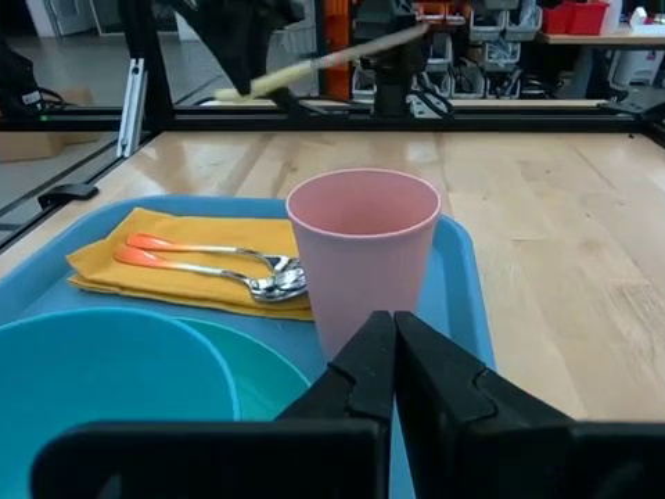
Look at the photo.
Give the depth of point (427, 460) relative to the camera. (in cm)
7 cm
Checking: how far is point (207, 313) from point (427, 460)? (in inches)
11 in
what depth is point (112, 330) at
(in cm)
20 cm
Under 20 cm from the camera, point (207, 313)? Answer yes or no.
No
